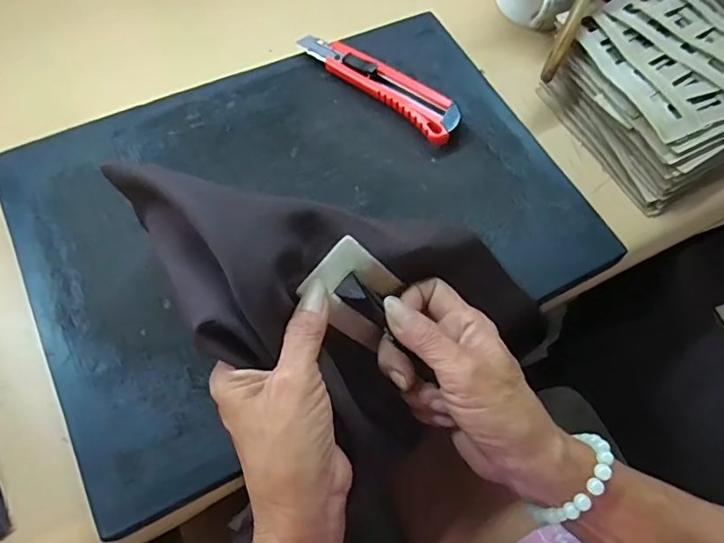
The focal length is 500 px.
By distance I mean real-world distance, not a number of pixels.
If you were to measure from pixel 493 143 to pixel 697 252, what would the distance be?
291mm

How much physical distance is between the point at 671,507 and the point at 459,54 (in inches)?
15.20

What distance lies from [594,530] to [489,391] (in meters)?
0.097

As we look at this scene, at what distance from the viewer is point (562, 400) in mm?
631

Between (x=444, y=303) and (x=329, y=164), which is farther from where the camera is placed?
(x=329, y=164)

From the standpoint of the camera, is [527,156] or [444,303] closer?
[444,303]

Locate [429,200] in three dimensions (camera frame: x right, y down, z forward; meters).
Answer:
(0.053, -0.055, 0.388)

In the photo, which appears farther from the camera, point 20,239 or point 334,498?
point 20,239

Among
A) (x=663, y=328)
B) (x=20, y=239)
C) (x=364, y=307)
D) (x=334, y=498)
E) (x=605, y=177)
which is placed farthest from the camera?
(x=663, y=328)

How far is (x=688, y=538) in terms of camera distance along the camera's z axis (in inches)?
9.23

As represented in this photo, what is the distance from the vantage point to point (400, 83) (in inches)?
16.47

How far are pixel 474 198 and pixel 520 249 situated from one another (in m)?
0.054

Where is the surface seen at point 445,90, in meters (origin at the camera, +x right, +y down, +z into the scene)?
(0.073, -0.156, 0.431)

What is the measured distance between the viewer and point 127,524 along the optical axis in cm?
29.5

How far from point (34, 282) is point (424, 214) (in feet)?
0.915

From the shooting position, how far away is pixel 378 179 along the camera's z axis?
0.391 metres

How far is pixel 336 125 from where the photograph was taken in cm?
41.3

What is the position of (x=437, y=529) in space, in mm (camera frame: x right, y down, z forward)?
(73, 250, 483)

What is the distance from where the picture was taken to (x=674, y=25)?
44.9 centimetres

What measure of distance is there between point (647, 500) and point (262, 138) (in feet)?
1.155

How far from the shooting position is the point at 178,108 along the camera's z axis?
422 millimetres

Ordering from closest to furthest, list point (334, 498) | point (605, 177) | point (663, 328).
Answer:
point (334, 498)
point (605, 177)
point (663, 328)

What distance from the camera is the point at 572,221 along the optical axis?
385mm
